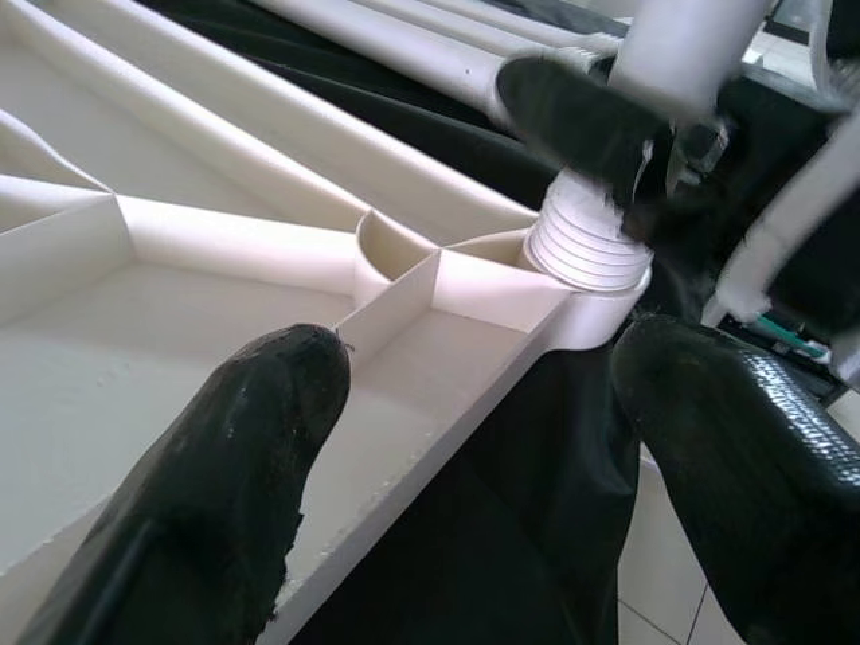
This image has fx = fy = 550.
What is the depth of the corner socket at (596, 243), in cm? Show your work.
Real span ≈ 5.4 cm
Edges: (539, 212), (646, 271)
Span in pixels = √((646 − 539)² + (271 − 212)²) = 122 px
Distance from the camera = focal length × real span / span in pixels = 550 × 5.4 / 122 = 24.3 cm
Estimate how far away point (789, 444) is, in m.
0.063
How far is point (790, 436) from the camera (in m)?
0.063
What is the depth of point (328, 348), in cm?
9.5
